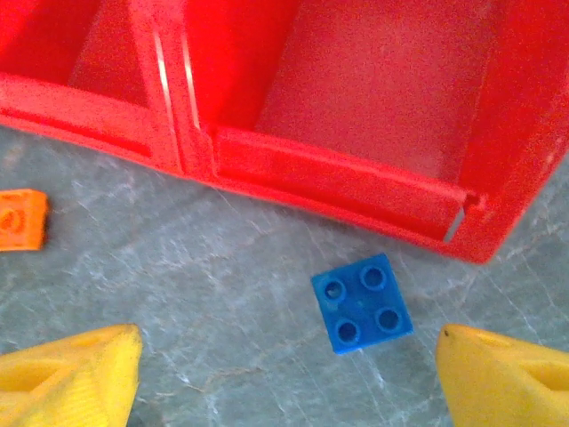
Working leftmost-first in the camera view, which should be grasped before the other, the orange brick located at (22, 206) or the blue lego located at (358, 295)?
the orange brick
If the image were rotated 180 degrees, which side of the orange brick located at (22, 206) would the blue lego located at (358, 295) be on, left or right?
left
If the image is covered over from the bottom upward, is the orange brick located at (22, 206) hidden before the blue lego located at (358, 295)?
no
